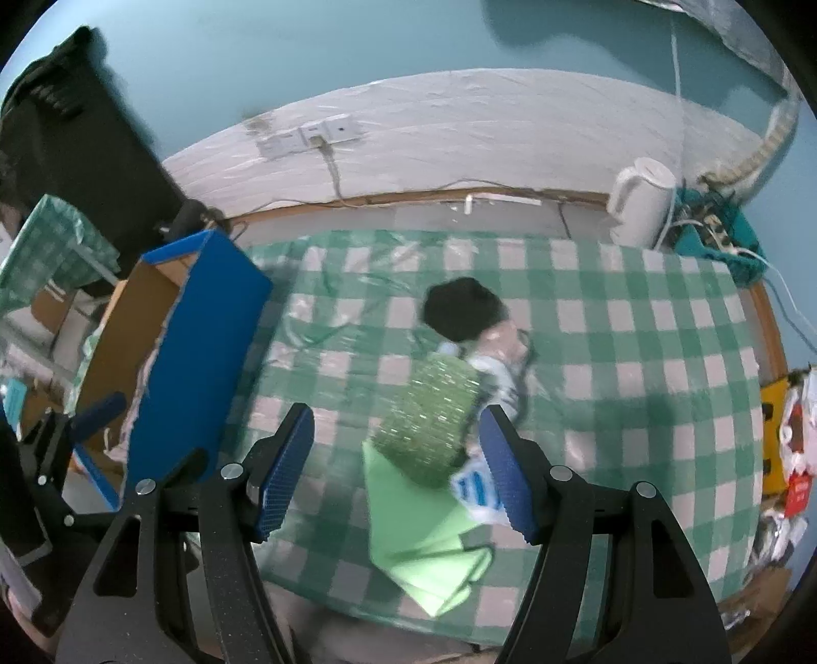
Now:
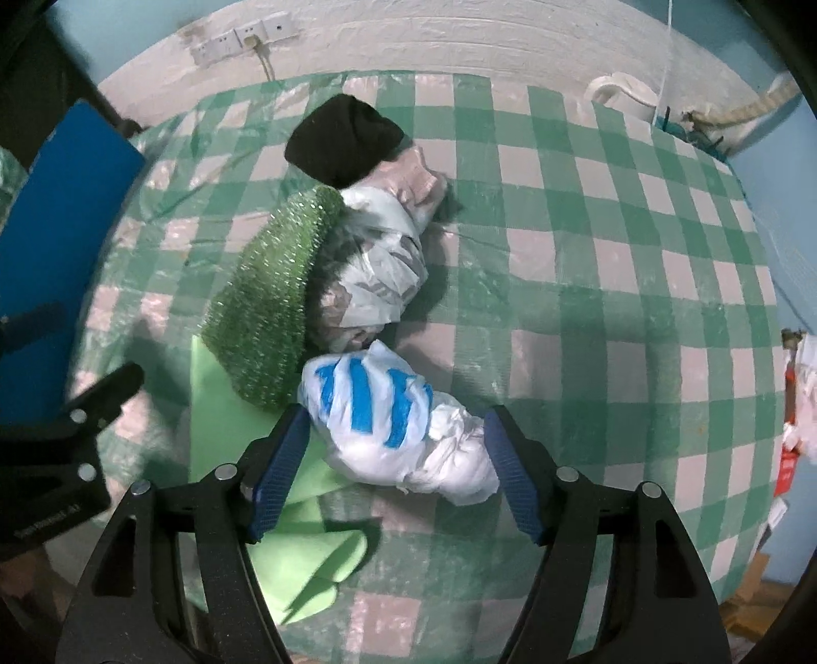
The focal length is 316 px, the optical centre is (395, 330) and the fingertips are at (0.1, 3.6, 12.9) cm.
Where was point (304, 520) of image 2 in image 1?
[451, 548]
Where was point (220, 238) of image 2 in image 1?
[372, 372]
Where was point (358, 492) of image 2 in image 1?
[483, 529]
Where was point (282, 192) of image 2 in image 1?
[415, 340]
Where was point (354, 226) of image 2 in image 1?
[484, 385]
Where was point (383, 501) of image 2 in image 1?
[497, 533]
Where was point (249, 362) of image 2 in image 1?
[419, 460]
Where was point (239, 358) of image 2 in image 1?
[410, 458]
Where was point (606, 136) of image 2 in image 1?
[629, 276]
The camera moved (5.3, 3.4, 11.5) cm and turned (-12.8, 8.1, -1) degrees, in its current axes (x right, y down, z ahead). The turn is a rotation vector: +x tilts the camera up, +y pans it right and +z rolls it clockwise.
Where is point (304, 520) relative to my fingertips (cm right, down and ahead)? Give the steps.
In image 1: (451, 548)
Lens distortion: too large to triangulate
Depth by eye ~ 12.6 cm
Right of the camera ~ -4.3 cm
Down from the camera ~ 9.0 cm
Offset = (right, down, depth) - fingertips = (-4.3, 9.0, 12.6) - (0.1, 3.6, 12.9) = (-4.4, 5.4, -0.3) cm
Would closing now pinch that exact spot? no
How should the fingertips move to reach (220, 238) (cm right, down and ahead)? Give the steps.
In image 1: (372, 372)
Lens distortion: too large to triangulate
Depth by eye ~ 18.2 cm
Right of the camera ~ -11.7 cm
Down from the camera ~ -6.2 cm
Offset = (right, down, depth) - fingertips = (-11.7, -6.2, 18.2) - (0.1, 3.6, 12.9) = (-11.8, -9.8, 5.3) cm
Would closing now pinch that exact spot? no
